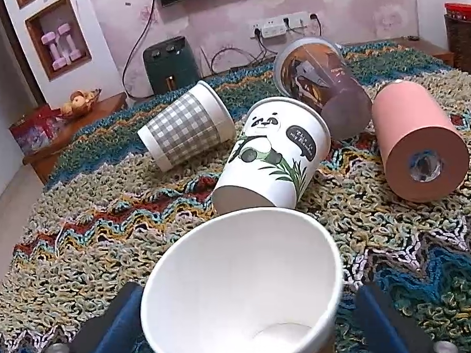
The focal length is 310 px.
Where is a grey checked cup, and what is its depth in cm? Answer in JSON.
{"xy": [183, 131], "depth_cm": 28.8}
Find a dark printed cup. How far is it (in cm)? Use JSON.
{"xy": [317, 89], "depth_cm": 26.9}
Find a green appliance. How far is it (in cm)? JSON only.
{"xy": [169, 65], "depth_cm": 123.6}
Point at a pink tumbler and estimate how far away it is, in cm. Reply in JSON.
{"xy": [418, 141], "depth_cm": 17.9}
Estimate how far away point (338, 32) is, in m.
1.536
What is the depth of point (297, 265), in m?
0.130
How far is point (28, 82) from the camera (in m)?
2.298
